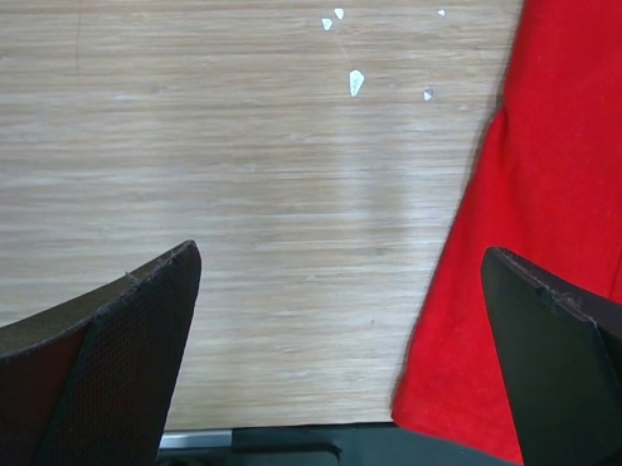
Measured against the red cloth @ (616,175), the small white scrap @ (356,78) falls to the left in the image.
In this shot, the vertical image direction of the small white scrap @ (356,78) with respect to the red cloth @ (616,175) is up.
